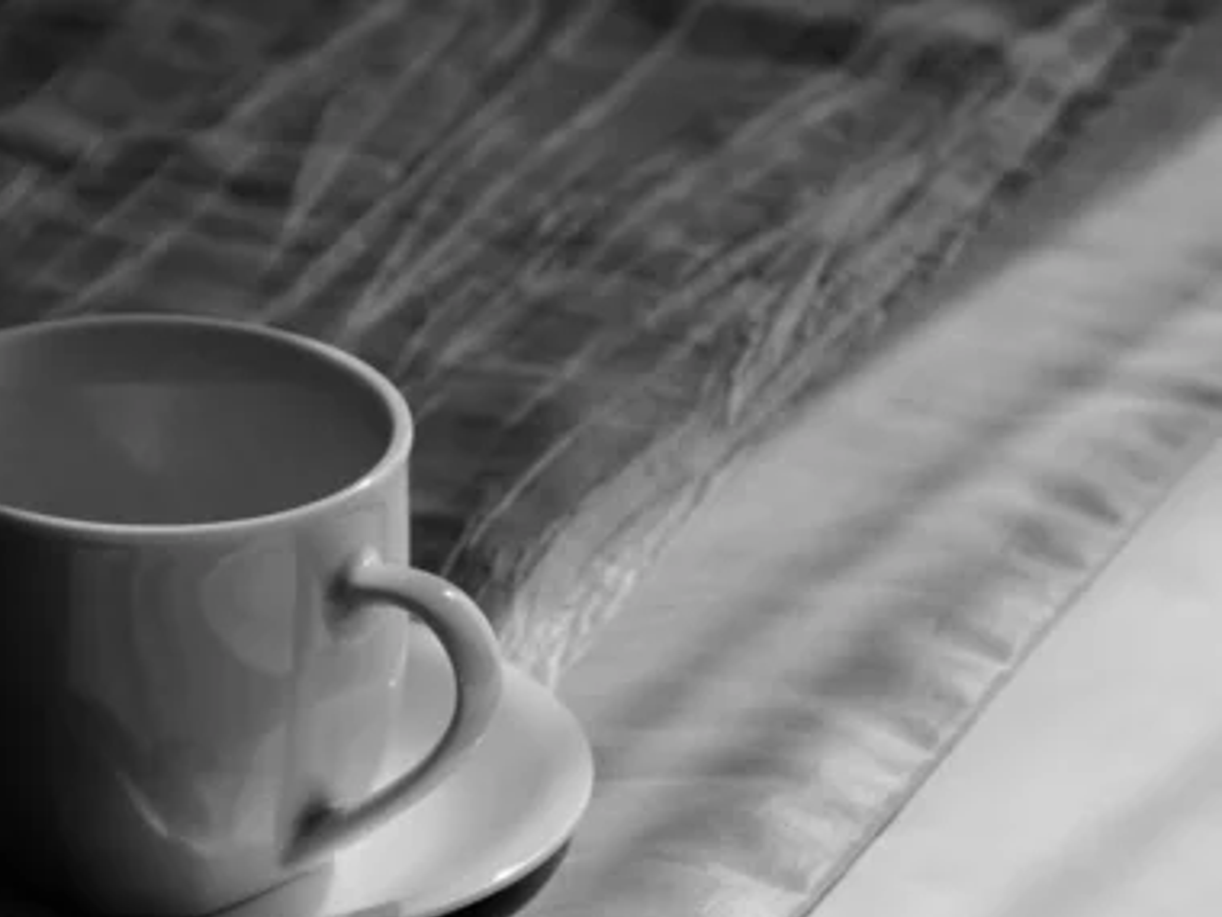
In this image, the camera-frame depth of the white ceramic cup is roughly 69.0 cm.
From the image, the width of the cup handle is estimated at 3.0 cm.
